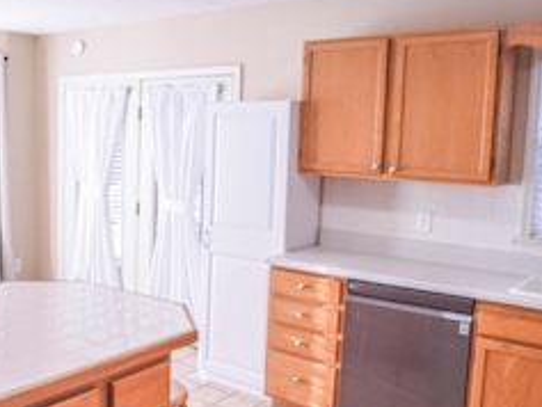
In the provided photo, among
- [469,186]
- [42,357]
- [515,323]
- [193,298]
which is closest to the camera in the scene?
[42,357]

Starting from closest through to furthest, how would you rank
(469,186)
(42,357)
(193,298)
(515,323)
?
(42,357) < (515,323) < (469,186) < (193,298)

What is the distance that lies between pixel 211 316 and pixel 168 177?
3.82ft

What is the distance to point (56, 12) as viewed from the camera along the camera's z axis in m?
4.17

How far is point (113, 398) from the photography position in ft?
5.89

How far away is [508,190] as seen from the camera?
3502 mm

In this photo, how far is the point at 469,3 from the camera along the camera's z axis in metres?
3.48

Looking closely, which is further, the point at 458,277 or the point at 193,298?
the point at 193,298

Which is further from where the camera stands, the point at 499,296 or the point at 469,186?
the point at 469,186

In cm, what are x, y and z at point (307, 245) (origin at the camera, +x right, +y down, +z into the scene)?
(18, 26, 392)

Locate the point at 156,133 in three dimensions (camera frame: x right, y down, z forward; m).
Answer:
(-0.89, -0.53, 4.58)

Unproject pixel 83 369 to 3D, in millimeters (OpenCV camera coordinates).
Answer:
(-528, 460, 1650)

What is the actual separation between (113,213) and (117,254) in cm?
34

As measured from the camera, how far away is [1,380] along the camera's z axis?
4.92 ft

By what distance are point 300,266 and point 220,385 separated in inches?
42.7

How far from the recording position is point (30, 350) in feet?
5.64

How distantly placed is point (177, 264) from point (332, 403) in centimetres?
163

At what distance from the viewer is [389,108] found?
343cm

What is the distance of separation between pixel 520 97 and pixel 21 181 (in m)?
3.97

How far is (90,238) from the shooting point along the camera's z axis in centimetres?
502

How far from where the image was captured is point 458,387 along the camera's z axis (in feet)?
10.2

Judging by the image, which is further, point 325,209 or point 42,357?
point 325,209

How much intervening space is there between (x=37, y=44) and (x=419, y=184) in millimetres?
3577
